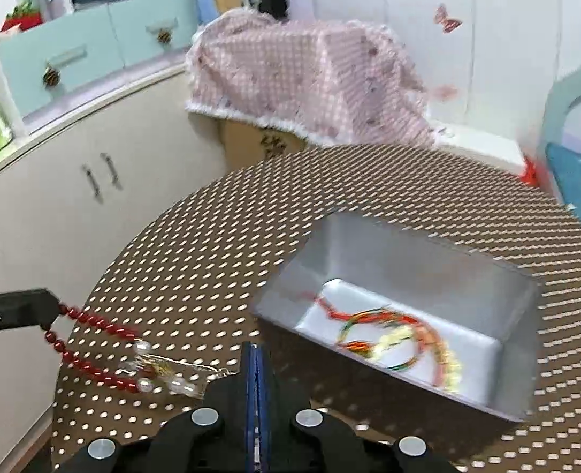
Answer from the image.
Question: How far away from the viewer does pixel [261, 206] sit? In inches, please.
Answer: I'd estimate 13.9 in.

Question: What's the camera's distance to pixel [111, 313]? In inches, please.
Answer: Maybe 9.8 in.

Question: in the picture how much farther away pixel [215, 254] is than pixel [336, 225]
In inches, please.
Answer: About 3.1 in.

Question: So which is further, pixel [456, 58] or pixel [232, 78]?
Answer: It would be pixel [456, 58].

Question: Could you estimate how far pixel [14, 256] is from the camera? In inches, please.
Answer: Depth: 24.1 in.

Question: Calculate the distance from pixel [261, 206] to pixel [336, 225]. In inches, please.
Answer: The distance is about 5.8 in.

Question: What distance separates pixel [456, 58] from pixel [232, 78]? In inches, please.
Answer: Close to 39.2 in.

